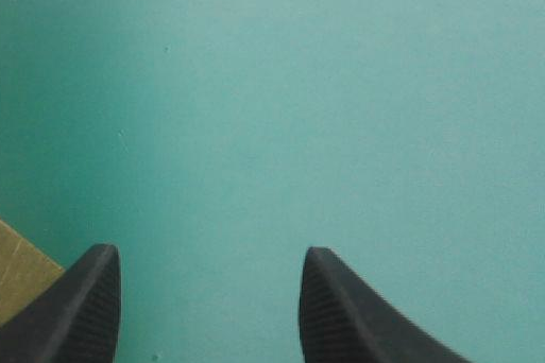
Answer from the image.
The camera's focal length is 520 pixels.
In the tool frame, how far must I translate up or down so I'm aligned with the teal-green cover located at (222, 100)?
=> down by 1.7 inches
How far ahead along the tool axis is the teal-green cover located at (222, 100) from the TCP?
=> 12.0 inches
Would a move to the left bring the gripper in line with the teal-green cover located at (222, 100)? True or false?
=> false
